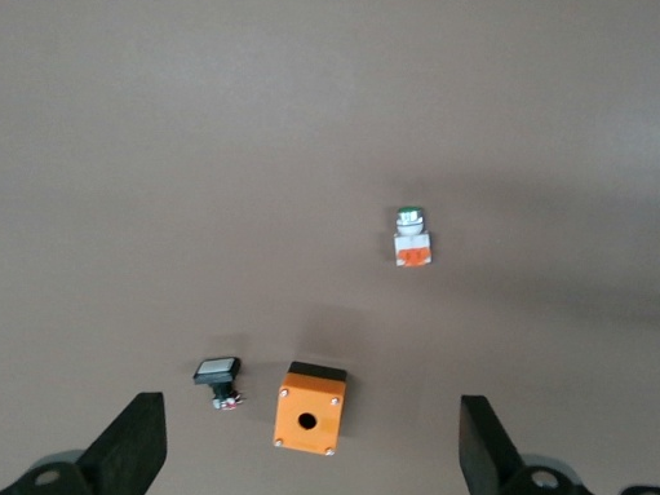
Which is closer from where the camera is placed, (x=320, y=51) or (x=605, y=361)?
(x=320, y=51)

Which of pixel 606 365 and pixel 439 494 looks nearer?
pixel 606 365

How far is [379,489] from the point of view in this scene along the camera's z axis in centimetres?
65.3

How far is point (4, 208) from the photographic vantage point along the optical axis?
0.62m

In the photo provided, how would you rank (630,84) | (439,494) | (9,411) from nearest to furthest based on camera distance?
(630,84)
(439,494)
(9,411)

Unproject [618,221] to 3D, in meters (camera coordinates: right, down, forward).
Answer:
(0.320, -0.029, 0.544)

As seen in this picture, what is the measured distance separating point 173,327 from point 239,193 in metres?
0.19

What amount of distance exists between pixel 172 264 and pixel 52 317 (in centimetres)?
18.2

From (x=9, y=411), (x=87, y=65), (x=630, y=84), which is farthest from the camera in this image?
(x=9, y=411)

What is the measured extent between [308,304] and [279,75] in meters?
0.27

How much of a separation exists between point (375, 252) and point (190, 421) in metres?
0.33

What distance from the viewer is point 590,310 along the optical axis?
569 millimetres

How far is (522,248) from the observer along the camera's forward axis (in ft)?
1.85

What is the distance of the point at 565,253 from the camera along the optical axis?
0.56 m

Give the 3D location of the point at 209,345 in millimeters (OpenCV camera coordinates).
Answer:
(-150, 123, 635)

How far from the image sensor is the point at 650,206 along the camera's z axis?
0.54 m

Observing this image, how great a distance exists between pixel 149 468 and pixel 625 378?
0.60m

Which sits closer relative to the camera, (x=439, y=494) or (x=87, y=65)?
(x=87, y=65)

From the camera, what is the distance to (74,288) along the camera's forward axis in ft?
2.10

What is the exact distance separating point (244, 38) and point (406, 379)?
0.44 m

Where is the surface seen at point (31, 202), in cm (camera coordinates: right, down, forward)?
(-36.6, -5.6, 62.0)

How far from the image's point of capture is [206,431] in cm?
66.3

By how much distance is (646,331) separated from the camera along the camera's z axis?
567 millimetres
